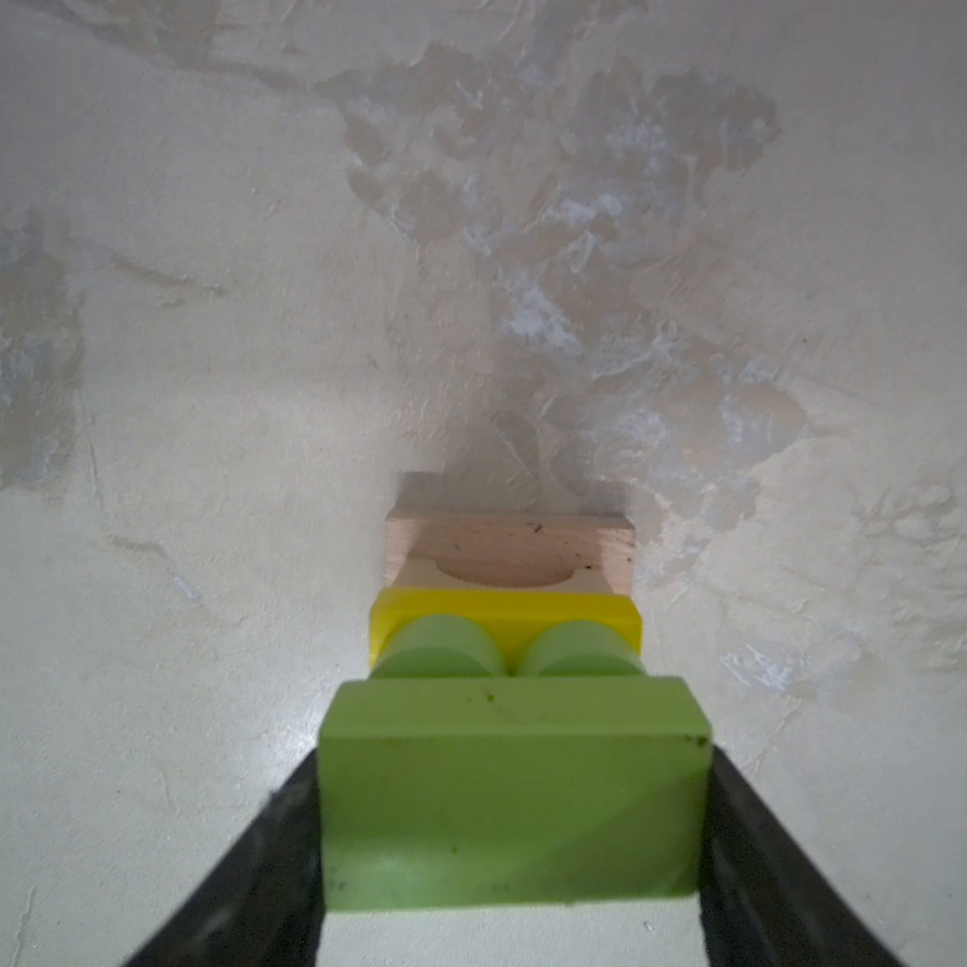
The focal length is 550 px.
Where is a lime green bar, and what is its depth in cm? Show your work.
Position in the image: (503, 790)
Endpoints: (322, 797), (706, 780)
Span in the image = sqrt((706 - 322)^2 + (797 - 780)^2) = 384 px
True span ≈ 5.9 cm
Distance = focal length * true span / span in the image = 550 * 5.9 / 384 = 8.5 cm
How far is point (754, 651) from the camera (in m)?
0.185
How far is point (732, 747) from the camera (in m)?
0.190
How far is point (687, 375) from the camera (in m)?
0.172
